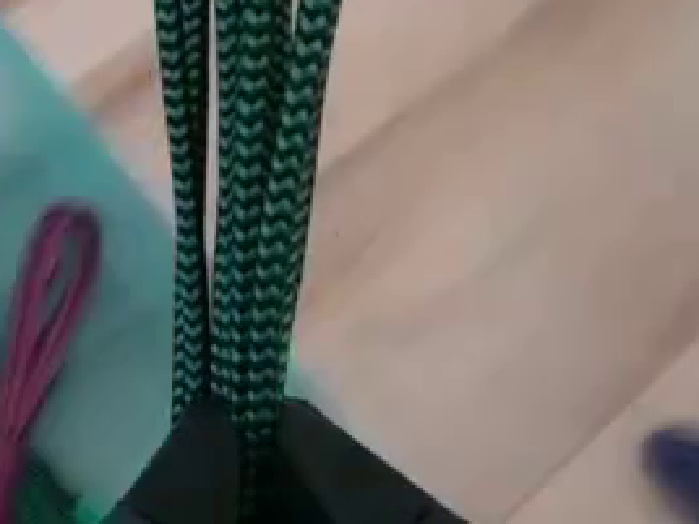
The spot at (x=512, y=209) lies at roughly 34.9 cm from the camera.
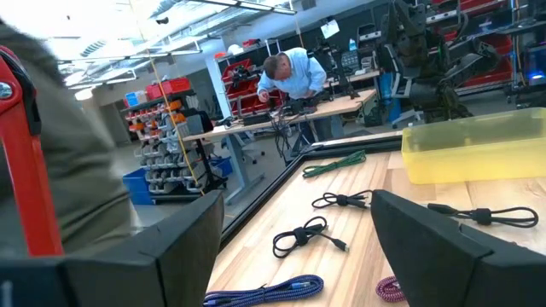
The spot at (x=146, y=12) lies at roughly 458.7 cm from the camera.
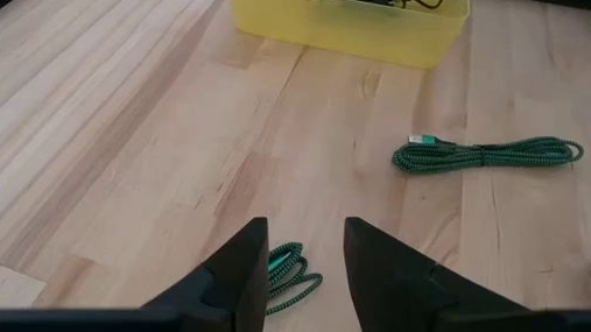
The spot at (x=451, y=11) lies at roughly 44.5 cm from the camera.
